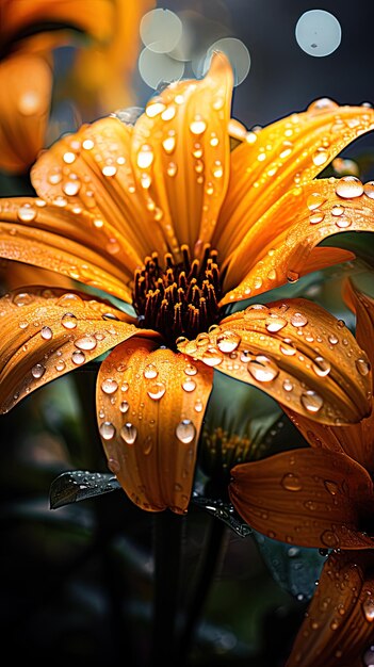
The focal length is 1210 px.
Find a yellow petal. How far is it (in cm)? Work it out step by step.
Position in the image: (188, 153)
Edges: (175, 249), (213, 55)
Span in pixels = √((213 − 175)² + (249 − 55)²) = 198 px
True span ≈ 3.5 cm
Distance from the camera = focal length × true span / span in pixels = 1210 × 3.5 / 198 = 21.4 cm
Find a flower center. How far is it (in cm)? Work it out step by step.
Position in the image: (178, 294)
Edges: (139, 324), (217, 264)
Span in pixels = √((217 − 139)² + (324 − 264)²) = 98 px
True span ≈ 1.7 cm
Distance from the camera = focal length × true span / span in pixels = 1210 × 1.7 / 98 = 21.0 cm
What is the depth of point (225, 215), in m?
0.21
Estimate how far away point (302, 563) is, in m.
0.20
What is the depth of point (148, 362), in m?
0.18
